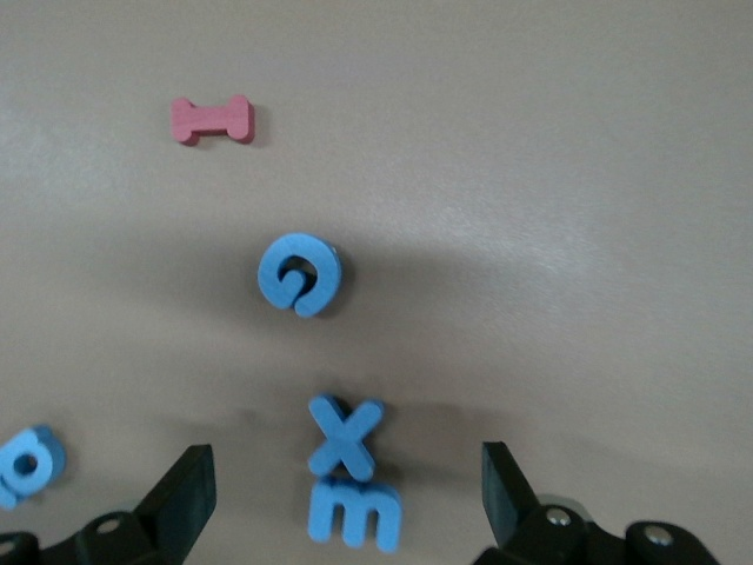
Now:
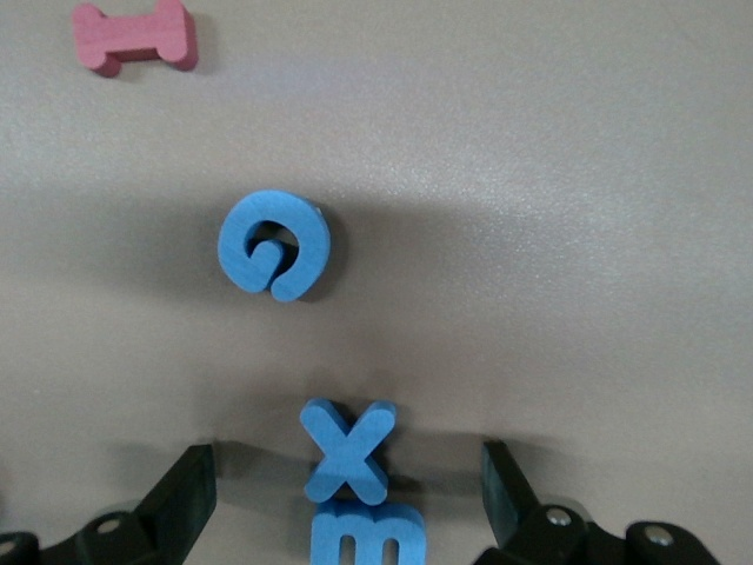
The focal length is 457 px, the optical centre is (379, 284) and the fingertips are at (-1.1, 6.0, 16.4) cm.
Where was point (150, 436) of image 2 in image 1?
[194, 413]
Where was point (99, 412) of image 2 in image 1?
[157, 393]
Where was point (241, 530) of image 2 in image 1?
[257, 492]
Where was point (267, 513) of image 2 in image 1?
[278, 480]
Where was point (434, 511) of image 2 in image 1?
[410, 490]
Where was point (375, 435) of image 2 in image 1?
[366, 425]
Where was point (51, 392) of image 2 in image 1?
[121, 376]
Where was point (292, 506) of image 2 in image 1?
[297, 476]
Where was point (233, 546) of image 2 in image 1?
[250, 504]
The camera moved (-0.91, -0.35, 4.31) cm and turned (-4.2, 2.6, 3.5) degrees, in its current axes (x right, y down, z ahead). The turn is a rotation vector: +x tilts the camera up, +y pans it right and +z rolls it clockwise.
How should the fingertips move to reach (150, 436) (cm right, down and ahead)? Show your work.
Match in image 1: (194, 413)
Lens distortion: small
Corrected for the turn = (194, 413) rotated by (4.2, -2.6, -3.5) degrees = (180, 391)
Shift in y = 391 - 436 = -45 px
Pixels from centre = 391 - 284 = 107 px
Depth = (focal length * move down - pixels from centre * move ahead) / shift = (457 * (-0.35) - 107 * 4.31) / (-45) = (-159.95 - 461.17) / (-45) = -621.12 / (-45) = 13.8 cm
Right of the camera = (x - centre x) * depth / focal length = (150 - 379) * 13.8 / 457 = -6.9 cm
Down from the camera = (y - centre y) * depth / focal length = (436 - 284) * 13.8 / 457 = 4.6 cm
From the fingertips = (right, down, depth) - fingertips = (-6.9, 4.6, 13.8) - (-1.1, 6.0, 16.4) = (-5.8, -1.4, -2.6) cm
Would the fingertips close on that exact spot? no
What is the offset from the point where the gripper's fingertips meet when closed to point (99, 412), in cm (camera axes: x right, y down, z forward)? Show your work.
Match in image 1: (157, 393)
Lens distortion: small
Corrected for the turn = (157, 393) rotated by (4.2, -2.6, -3.5) degrees = (141, 374)
Shift in x = 141 - 99 = 42 px
Pixels from centre = 141 - 379 = -238 px
Depth = (focal length * move right - pixels from centre * move ahead) / shift = (457 * (-0.91) - (-238) * 4.31) / 42 = (-415.87 - (-1025.78)) / 42 = 609.91 / 42 = 14.5 cm
Right of the camera ~ -9.0 cm
Down from the camera ~ 4.1 cm
From the fingertips = (right, down, depth) - fingertips = (-9.0, 4.1, 14.5) - (-1.1, 6.0, 16.4) = (-7.9, -1.9, -1.9) cm
Would the fingertips close on that exact spot? no
